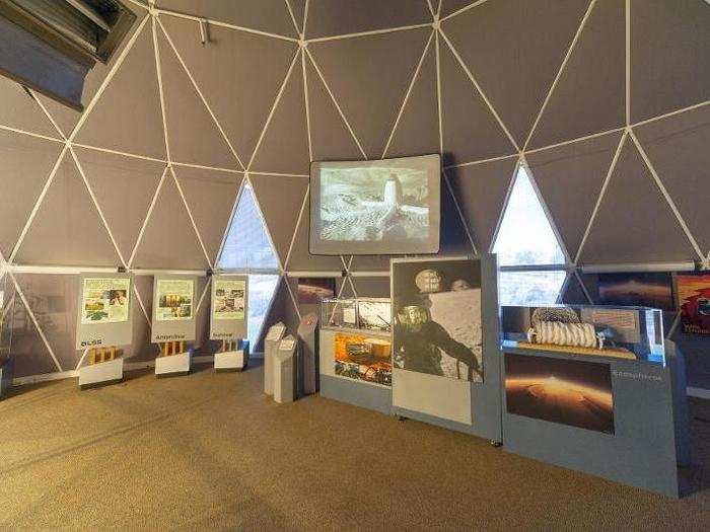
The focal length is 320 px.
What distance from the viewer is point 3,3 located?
1.49 m

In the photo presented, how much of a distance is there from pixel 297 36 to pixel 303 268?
4774 mm

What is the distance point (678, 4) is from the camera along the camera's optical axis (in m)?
3.99

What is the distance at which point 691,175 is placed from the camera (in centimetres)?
467

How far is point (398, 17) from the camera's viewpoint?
18.4 feet

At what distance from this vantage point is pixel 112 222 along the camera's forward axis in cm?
653

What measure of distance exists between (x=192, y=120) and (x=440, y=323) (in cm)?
614

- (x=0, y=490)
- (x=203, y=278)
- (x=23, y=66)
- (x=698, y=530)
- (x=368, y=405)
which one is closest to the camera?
(x=23, y=66)

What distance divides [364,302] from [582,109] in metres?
4.70

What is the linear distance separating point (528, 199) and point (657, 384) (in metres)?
4.42

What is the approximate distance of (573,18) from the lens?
15.4 ft

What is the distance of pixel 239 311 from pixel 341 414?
3.56m

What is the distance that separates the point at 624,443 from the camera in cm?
290

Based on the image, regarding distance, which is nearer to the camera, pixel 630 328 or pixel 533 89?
pixel 630 328

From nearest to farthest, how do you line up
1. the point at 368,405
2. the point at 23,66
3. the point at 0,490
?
1. the point at 23,66
2. the point at 0,490
3. the point at 368,405

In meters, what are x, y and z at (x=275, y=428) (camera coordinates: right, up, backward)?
(-1.01, -2.05, -4.11)

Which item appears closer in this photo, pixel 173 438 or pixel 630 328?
pixel 630 328

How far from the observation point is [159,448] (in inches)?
143

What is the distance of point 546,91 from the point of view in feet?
17.7

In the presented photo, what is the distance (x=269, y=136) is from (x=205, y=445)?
19.5 feet

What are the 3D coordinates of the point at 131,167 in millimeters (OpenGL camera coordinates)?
(-4424, 1946, -6422)

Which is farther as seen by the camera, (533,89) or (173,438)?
(533,89)

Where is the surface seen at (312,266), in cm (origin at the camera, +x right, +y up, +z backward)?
(-105, 0, -806)
